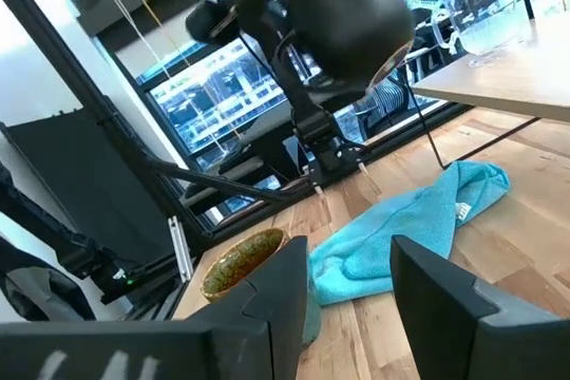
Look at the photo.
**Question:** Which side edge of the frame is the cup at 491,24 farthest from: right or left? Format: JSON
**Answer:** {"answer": "left"}

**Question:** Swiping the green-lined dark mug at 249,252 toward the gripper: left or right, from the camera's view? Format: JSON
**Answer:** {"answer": "right"}

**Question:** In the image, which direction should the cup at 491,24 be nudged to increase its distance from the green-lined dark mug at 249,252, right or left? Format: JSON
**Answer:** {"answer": "right"}

